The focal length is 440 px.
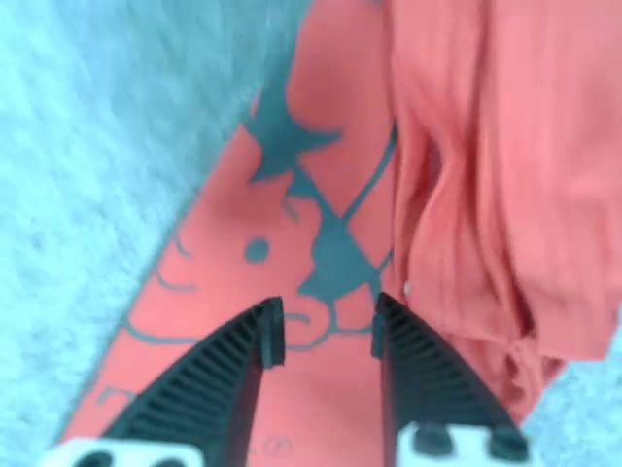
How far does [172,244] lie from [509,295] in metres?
0.118

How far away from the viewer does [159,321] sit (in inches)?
6.93

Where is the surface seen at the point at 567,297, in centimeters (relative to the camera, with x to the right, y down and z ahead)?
(8.4, 2.2, 14.2)

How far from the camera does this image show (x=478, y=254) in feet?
0.480

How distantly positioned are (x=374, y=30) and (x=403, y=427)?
10.4 centimetres

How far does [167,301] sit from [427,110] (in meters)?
0.117

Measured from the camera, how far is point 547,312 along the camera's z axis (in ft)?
0.480

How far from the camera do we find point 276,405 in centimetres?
18.3

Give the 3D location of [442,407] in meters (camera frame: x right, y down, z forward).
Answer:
(0.027, 0.034, 0.086)

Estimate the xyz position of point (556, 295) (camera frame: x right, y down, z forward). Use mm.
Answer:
(81, 21, 142)

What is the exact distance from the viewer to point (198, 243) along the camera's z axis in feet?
0.530

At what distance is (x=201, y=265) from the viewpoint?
165 mm

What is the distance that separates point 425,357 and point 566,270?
2.64 inches

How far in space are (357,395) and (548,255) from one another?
0.299 feet

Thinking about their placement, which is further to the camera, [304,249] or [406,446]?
[304,249]

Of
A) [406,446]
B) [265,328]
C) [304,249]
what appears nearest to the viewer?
[406,446]

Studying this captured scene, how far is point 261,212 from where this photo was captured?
156 mm

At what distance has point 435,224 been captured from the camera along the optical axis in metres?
0.145

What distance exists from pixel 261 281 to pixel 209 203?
0.036 metres

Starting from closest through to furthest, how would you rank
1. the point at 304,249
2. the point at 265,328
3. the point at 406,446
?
1. the point at 406,446
2. the point at 265,328
3. the point at 304,249

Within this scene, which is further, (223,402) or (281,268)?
(281,268)

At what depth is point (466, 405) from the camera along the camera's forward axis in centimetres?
8.7

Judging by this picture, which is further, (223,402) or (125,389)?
(125,389)
